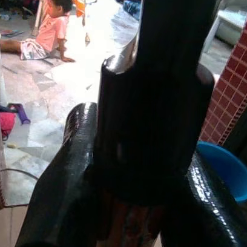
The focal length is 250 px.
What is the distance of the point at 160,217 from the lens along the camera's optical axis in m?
0.068

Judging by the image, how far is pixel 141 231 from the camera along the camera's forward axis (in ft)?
0.231

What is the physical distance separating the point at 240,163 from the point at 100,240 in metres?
1.011

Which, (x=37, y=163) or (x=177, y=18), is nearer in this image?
(x=177, y=18)

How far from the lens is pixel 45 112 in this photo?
1.350 m

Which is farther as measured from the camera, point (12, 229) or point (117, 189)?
point (12, 229)

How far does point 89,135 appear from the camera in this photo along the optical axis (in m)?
0.073

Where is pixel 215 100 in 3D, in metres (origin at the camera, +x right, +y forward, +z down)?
(0.399, 1.093, -0.102)

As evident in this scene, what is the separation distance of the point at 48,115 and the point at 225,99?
891 mm

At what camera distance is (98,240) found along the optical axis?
7.6 cm

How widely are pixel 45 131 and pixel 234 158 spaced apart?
2.851 feet

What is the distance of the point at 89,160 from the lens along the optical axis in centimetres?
6.5

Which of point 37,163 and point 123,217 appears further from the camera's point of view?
point 37,163

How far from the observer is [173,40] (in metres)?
0.052

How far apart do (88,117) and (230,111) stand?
3.404 feet

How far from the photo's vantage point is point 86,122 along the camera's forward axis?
3.15 inches

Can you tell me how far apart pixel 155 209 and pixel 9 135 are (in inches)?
48.42

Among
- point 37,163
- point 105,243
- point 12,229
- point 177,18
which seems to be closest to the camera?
point 177,18

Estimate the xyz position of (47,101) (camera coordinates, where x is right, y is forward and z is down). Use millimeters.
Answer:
(-455, 1435, -129)

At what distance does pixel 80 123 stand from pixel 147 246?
1.71 inches

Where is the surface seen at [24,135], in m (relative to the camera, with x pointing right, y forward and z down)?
(-0.489, 1.180, 0.058)

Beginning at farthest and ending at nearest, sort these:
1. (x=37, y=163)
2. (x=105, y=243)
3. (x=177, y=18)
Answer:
(x=37, y=163)
(x=105, y=243)
(x=177, y=18)

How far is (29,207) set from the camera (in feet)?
0.190
